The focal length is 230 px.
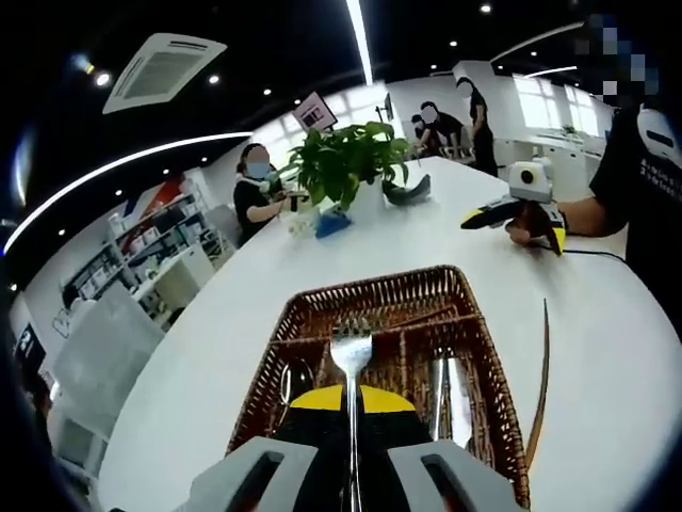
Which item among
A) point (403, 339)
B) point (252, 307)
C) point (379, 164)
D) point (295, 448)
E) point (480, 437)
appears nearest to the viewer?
point (295, 448)

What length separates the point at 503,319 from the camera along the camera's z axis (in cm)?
23.6

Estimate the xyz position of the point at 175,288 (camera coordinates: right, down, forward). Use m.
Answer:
(-2.218, 0.166, 2.194)

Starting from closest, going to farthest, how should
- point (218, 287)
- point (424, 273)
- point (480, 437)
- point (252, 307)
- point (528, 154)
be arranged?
point (480, 437) < point (424, 273) < point (252, 307) < point (218, 287) < point (528, 154)

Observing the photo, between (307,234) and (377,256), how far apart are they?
0.335 metres

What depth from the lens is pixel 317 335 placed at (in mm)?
320

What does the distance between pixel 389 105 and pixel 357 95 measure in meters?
2.075

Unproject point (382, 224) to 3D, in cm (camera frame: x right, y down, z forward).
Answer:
(8.4, -14.1, 61.7)

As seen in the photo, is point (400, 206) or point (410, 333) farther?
point (400, 206)

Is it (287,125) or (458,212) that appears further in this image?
(287,125)

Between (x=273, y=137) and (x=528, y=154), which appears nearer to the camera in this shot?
(x=528, y=154)

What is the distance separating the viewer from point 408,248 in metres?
0.465

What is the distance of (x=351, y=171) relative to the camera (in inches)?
21.29

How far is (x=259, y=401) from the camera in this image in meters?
0.216

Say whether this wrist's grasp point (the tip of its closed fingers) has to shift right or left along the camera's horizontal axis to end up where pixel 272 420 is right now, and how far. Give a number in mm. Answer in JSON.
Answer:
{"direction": "left", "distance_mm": 92}

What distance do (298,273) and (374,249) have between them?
0.189 m

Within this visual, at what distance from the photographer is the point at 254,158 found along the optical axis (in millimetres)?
1321

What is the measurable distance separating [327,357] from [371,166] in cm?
51.0

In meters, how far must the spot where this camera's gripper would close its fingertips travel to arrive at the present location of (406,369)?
0.086

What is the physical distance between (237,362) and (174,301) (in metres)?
2.868

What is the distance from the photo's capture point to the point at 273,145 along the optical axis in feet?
13.403

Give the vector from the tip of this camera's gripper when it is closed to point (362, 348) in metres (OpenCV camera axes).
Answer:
(0.009, -0.007, 0.005)

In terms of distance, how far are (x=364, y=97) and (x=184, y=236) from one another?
4208 millimetres

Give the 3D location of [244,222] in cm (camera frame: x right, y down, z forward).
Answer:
(-70.6, -34.7, 133.9)

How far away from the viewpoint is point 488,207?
0.317 metres

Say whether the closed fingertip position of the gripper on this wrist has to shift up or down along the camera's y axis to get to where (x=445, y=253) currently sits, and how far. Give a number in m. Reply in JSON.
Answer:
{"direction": "up", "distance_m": 0.092}

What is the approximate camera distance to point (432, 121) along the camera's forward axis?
2448 mm
